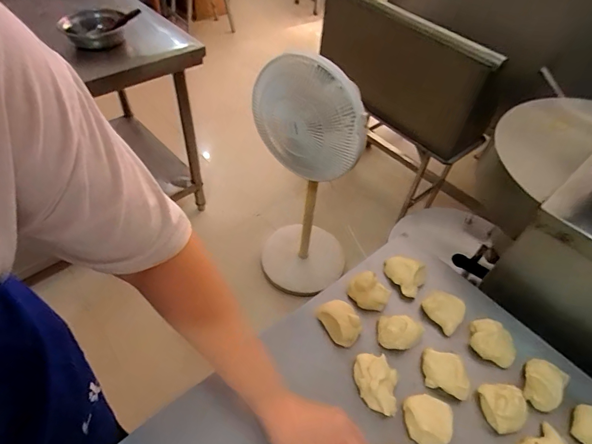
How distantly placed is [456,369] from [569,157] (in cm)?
93.3

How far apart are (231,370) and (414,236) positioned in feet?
2.725

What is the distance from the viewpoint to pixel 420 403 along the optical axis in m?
0.494

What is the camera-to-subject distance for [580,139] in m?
1.027

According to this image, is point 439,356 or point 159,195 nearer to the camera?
point 159,195

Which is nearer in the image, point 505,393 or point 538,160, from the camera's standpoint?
point 505,393

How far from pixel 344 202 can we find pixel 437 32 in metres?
0.850

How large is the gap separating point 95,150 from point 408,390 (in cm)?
49.3

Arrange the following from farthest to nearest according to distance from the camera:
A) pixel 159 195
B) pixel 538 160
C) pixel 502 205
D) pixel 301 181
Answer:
pixel 301 181 → pixel 502 205 → pixel 538 160 → pixel 159 195

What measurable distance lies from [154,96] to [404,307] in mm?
1222

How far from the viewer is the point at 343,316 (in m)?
0.559

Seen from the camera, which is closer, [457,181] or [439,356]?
[439,356]

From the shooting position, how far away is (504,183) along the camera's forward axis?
1474mm

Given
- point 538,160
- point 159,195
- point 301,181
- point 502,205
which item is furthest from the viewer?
point 301,181

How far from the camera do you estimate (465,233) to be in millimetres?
1089

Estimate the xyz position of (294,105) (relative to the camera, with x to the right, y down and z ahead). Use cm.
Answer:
(-0.3, -30.2, 96.0)

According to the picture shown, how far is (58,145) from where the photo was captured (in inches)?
9.97

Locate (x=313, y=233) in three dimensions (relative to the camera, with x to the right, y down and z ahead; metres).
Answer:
(0.084, 0.055, 1.727)

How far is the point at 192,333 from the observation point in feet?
1.282

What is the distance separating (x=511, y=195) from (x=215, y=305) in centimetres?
149.4

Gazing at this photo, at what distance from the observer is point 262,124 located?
1061 millimetres

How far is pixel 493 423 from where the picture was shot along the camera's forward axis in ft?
1.621

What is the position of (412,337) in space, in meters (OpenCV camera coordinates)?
(0.174, 0.173, 0.551)
